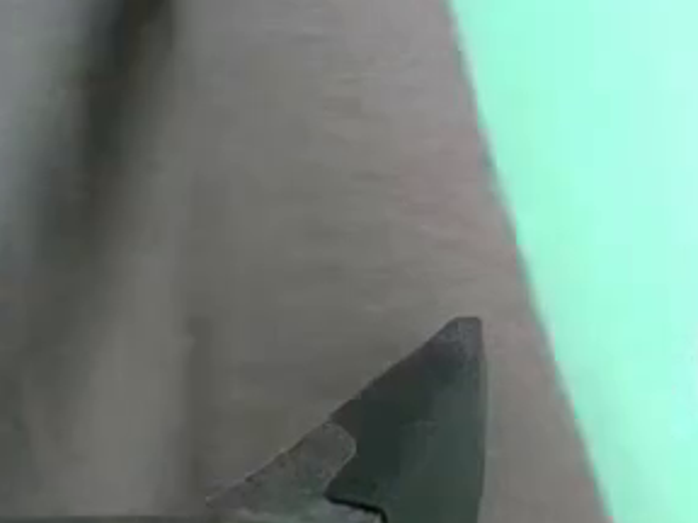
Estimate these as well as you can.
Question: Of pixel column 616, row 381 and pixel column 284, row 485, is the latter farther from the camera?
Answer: nope

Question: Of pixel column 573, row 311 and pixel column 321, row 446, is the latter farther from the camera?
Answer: nope

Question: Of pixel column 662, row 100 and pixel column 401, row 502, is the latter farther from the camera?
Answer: nope

